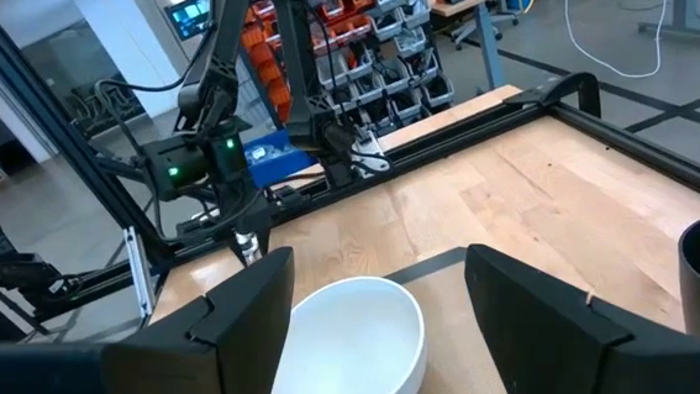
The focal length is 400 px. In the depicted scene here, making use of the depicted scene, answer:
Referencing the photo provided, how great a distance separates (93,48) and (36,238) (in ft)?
7.872

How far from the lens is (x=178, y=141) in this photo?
50.0 centimetres

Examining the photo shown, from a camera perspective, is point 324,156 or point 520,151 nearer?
point 520,151

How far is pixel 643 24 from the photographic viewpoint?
286.1 cm

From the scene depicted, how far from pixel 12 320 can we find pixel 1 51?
246.5 centimetres

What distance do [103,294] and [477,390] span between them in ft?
2.264

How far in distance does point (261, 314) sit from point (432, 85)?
240.6 centimetres

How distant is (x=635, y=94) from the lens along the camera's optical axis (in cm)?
219.4

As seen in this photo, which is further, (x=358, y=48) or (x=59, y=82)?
(x=59, y=82)

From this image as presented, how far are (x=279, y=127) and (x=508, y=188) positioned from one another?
2.379 metres

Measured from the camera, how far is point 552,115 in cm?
66.6

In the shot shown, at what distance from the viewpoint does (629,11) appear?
124.76 inches

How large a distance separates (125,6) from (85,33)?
0.581 m

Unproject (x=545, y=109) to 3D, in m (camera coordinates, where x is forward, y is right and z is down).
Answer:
(0.673, 0.325, -0.147)

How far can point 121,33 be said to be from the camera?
4653 mm

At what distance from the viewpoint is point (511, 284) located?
0.083 m

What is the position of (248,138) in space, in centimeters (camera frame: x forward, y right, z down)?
(287.8, -73.5, -42.0)

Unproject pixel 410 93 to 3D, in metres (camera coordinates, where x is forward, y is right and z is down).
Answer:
(2.295, 0.345, -0.594)

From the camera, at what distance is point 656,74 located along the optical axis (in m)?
2.277

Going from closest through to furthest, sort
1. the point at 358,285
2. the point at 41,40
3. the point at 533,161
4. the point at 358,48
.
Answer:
the point at 358,285
the point at 533,161
the point at 358,48
the point at 41,40

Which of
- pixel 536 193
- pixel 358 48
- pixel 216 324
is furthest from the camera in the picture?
pixel 358 48

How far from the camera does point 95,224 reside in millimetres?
3427

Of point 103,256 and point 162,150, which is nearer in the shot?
point 162,150
